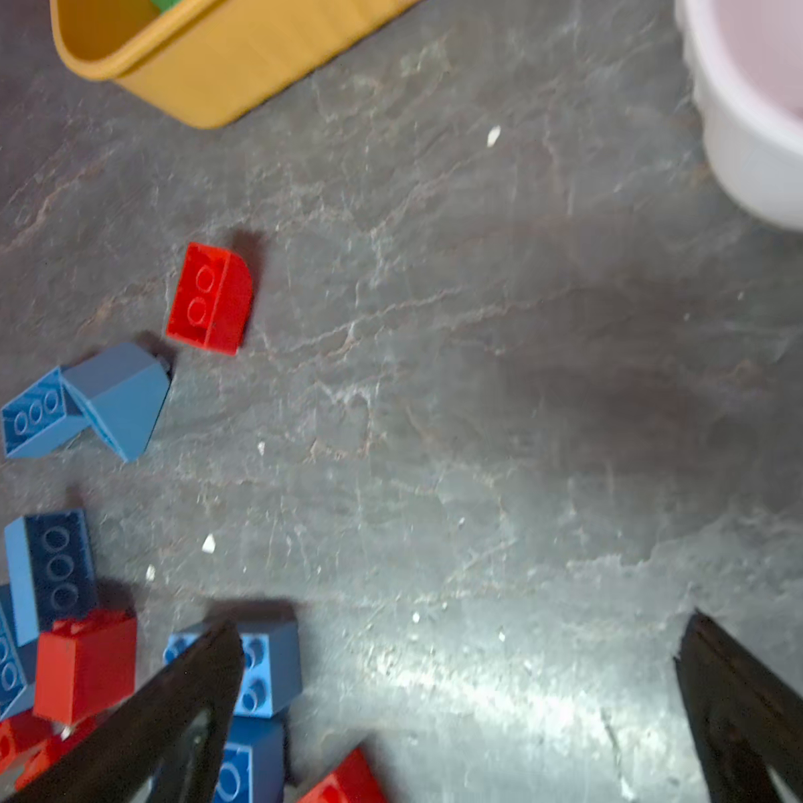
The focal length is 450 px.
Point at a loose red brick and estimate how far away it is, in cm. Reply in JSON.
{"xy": [209, 299], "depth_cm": 23.7}
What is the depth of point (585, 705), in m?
0.167
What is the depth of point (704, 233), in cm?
16.7
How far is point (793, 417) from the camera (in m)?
0.152
